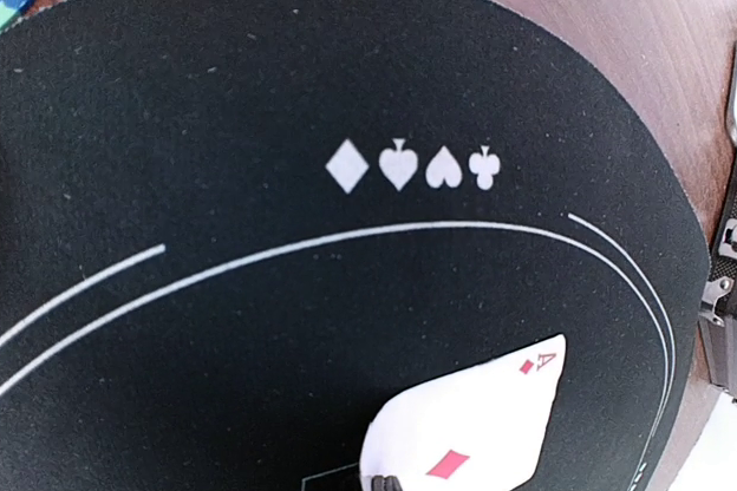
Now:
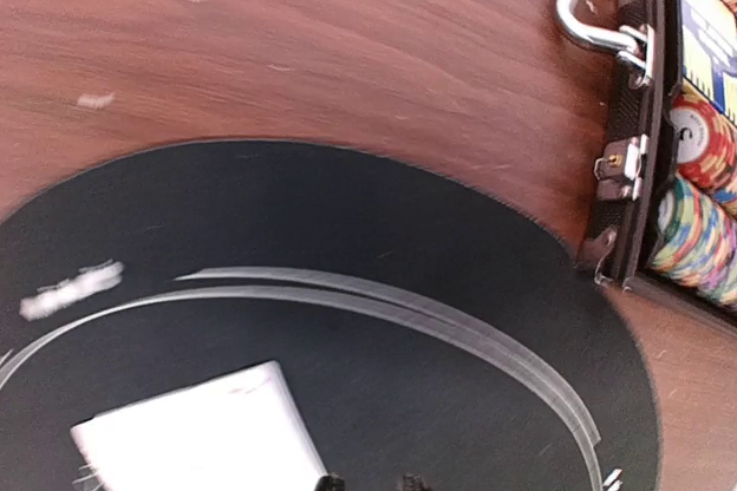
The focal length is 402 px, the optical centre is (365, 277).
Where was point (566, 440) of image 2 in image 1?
[648, 428]
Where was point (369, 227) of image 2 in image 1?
[659, 227]
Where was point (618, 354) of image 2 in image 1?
[685, 367]
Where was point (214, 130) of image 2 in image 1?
[613, 80]
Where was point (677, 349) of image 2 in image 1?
[695, 374]
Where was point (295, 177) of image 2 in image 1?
[645, 164]
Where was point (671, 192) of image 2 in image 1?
out of view
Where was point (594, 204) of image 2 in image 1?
[712, 257]
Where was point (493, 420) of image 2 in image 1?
[638, 403]
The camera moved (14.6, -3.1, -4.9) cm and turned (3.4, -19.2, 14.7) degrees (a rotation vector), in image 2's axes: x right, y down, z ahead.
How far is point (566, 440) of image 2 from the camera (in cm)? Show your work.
In image 1: (648, 428)
Lens distortion: too large to triangulate
Depth ≈ 16.4 cm
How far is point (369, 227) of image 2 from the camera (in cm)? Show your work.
In image 1: (659, 227)
Lens distortion: too large to triangulate
Depth ≈ 13.7 cm
